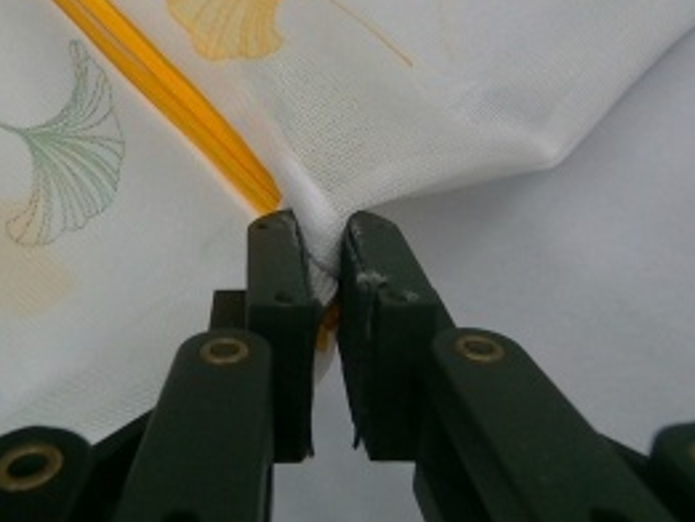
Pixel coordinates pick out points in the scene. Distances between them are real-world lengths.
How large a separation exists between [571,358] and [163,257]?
102mm

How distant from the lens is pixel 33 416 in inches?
5.53

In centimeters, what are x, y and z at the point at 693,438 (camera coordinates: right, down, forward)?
(3.6, 1.8, 6.5)

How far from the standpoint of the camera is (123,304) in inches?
5.91

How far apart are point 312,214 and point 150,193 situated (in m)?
0.07

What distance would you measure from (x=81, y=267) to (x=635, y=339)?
141mm

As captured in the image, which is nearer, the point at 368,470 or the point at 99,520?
the point at 99,520

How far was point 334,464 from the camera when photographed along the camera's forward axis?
13.6 centimetres

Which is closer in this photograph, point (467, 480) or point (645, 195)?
point (467, 480)

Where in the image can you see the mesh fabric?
[323, 254]

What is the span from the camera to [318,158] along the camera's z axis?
12.3 centimetres

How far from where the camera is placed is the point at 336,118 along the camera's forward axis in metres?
0.13

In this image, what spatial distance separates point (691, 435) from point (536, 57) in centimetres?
10.6

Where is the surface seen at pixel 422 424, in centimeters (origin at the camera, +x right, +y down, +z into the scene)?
(1.0, 2.2, 8.0)

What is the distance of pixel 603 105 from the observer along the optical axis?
5.57 inches

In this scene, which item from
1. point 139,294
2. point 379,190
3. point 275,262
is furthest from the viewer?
point 139,294

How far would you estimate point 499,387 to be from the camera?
6.8 cm

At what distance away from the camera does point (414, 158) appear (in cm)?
12.7
